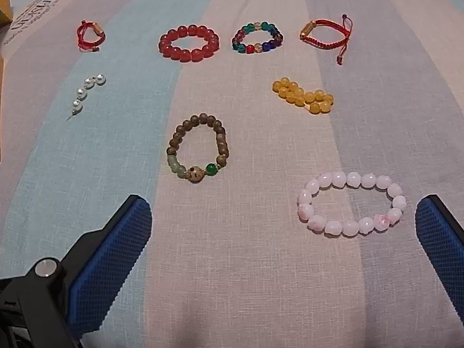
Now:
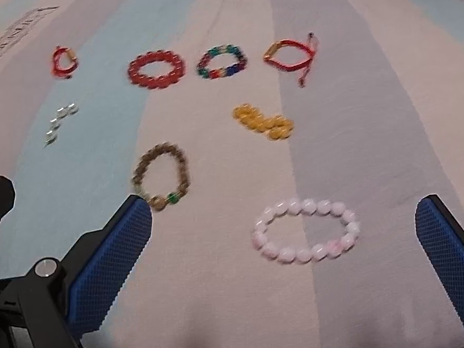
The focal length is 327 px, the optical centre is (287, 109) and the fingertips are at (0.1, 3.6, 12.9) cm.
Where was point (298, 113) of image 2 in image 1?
[337, 89]
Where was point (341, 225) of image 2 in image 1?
[387, 199]
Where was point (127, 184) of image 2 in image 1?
[161, 156]
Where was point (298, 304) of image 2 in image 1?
[345, 281]
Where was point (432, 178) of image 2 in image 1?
out of view
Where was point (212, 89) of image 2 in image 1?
[249, 63]
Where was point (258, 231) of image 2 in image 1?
[304, 204]
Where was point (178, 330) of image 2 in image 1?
[213, 309]
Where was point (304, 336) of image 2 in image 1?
[349, 315]
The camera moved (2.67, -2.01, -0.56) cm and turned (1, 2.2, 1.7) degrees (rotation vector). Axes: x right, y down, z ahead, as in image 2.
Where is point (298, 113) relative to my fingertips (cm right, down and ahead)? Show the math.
In image 1: (337, 89)
Lens distortion: small
Without the rotation = (337, 89) rotated by (-1, -2.2, -1.7) degrees = (324, 94)
Disparity in x = 324 - 298 = 26 px
Pixels from centre = 324 - 287 = 37 px
Depth = (focal length * move right - pixels from centre * move ahead) / disparity = (327 * 2.67 - 37 * (-0.56)) / 26 = (873.09 - (-20.72)) / 26 = 893.81 / 26 = 34.4 cm
Right of the camera = (x - centre x) * depth / focal length = (298 - 287) * 34.4 / 327 = 1.2 cm
Down from the camera = (y - centre y) * depth / focal length = (113 - 109) * 34.4 / 327 = 0.4 cm
From the fingertips = (right, down, depth) - fingertips = (1.2, 0.4, 34.4) - (0.1, 3.6, 12.9) = (1.1, -3.2, 21.5) cm
If I closed now, would that point be between the fingertips? no
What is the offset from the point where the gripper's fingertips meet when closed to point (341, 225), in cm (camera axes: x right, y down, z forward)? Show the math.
In image 1: (387, 199)
Lens distortion: small
Without the rotation = (387, 199) rotated by (-1, -2.2, -1.7) degrees = (377, 201)
Disparity in x = 377 - 341 = 36 px
Pixels from centre = 377 - 287 = 90 px
Depth = (focal length * move right - pixels from centre * move ahead) / disparity = (327 * 2.67 - 90 * (-0.56)) / 36 = (873.09 - (-50.4)) / 36 = 923.49 / 36 = 25.7 cm
Right of the camera: about 4.5 cm
Down from the camera: about 9.6 cm
From the fingertips = (right, down, depth) - fingertips = (4.5, 9.6, 25.7) - (0.1, 3.6, 12.9) = (4.4, 6.0, 12.8) cm
If I closed now, would that point be between the fingertips? no
